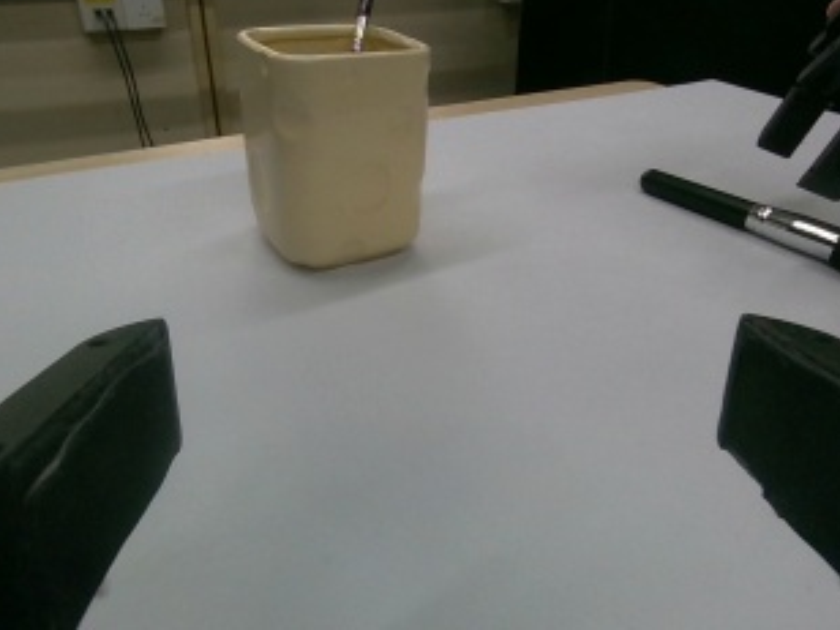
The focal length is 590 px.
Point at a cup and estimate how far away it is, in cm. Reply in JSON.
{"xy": [334, 140], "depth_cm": 27.5}
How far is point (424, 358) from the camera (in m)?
0.260
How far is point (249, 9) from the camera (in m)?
1.439
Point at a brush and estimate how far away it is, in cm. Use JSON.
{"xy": [786, 230], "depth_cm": 34.8}
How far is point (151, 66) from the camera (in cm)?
136.8
